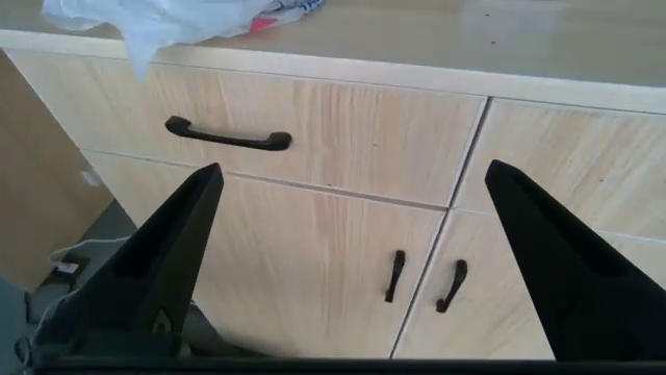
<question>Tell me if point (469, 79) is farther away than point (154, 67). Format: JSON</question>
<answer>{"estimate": false}</answer>
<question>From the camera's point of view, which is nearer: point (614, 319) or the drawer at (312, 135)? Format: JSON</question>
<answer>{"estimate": "point (614, 319)"}</answer>
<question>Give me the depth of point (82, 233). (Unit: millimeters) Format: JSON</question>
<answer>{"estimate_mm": 1209}</answer>
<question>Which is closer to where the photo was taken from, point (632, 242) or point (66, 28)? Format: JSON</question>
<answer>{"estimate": "point (66, 28)"}</answer>
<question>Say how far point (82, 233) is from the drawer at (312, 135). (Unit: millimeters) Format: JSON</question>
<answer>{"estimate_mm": 1314}</answer>
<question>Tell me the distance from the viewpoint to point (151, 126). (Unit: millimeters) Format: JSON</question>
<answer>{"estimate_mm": 286}</answer>
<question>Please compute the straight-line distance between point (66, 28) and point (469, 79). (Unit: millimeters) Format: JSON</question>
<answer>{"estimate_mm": 264}</answer>
